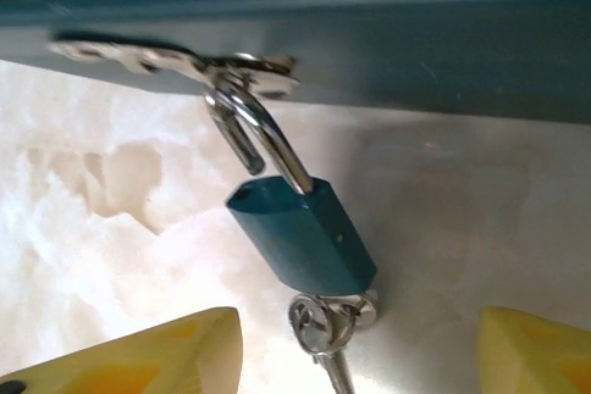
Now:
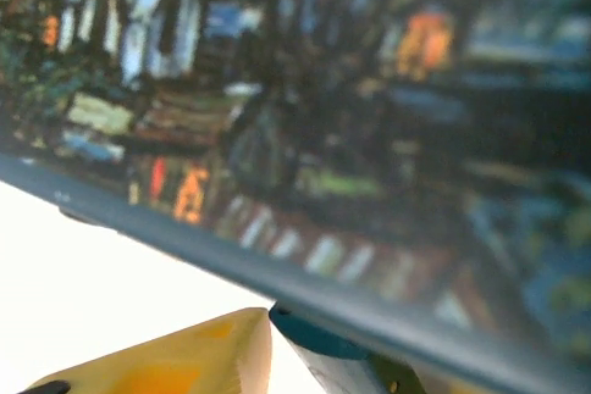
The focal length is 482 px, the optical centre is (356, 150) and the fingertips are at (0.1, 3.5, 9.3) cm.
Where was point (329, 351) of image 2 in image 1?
[275, 210]
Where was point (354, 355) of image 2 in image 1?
[295, 205]
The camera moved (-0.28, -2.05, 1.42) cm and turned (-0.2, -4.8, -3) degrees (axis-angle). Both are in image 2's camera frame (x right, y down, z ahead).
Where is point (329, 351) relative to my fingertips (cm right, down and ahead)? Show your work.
In image 1: (275, 210)
Lens distortion: small
With the camera's turn undone = (275, 210) rotated by (0.2, 4.8, 3) degrees = (313, 204)
Disparity in y = 204 - 351 = -147 px
Pixels from centre = 204 - 150 = 54 px
Depth = (focal length * move down - pixels from centre * move ahead) / disparity = (482 * (-2.05) - 54 * 1.42) / (-147) = (-988.1 - 76.68) / (-147) = -1064.78 / (-147) = 7.2 cm
Right of the camera = (x - centre x) * depth / focal length = (329 - 356) * 7.2 / 482 = -0.4 cm
Down from the camera = (y - centre y) * depth / focal length = (351 - 150) * 7.2 / 482 = 3.0 cm
From the fingertips = (right, down, depth) - fingertips = (-0.4, 3.0, 7.2) - (0.1, 3.5, 9.3) = (-0.5, -0.5, -2.1) cm
Between the fingers? maybe
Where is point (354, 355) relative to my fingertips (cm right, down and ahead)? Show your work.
In image 1: (295, 205)
Lens distortion: small
With the camera's turn undone = (295, 205) rotated by (0.2, 4.8, 3) degrees = (333, 201)
Disparity in y = 201 - 355 = -154 px
Pixels from centre = 201 - 150 = 51 px
Depth = (focal length * move down - pixels from centre * move ahead) / disparity = (482 * (-2.05) - 51 * 1.42) / (-154) = (-988.1 - 72.42) / (-154) = -1060.52 / (-154) = 6.9 cm
Right of the camera = (x - centre x) * depth / focal length = (354 - 356) * 6.9 / 482 = 0.0 cm
Down from the camera = (y - centre y) * depth / focal length = (355 - 150) * 6.9 / 482 = 2.9 cm
From the fingertips = (right, down, depth) - fingertips = (0.0, 2.9, 6.9) - (0.1, 3.5, 9.3) = (-0.1, -0.6, -2.4) cm
Between the fingers? maybe
